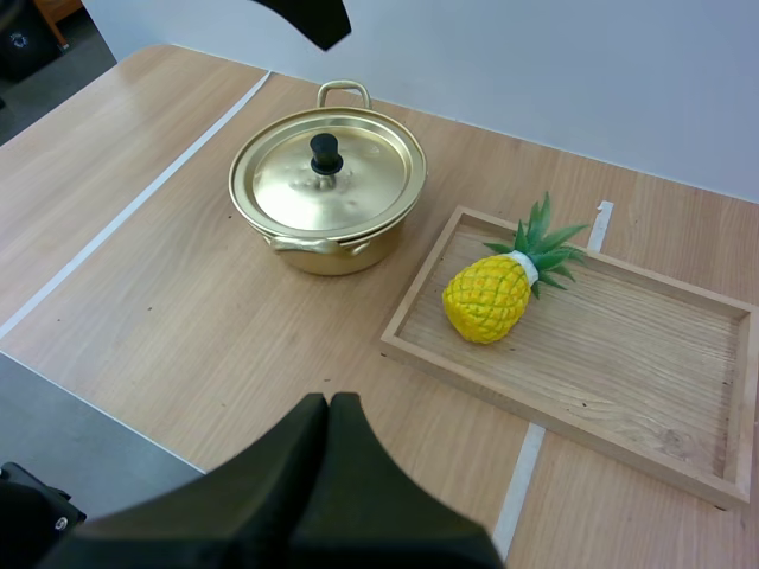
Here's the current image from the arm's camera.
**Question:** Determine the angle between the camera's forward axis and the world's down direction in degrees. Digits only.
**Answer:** 34

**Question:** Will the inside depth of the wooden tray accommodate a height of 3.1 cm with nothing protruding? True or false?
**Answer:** False.

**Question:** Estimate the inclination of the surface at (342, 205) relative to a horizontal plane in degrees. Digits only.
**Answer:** 5

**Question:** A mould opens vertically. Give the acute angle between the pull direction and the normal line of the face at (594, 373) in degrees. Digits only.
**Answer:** 0

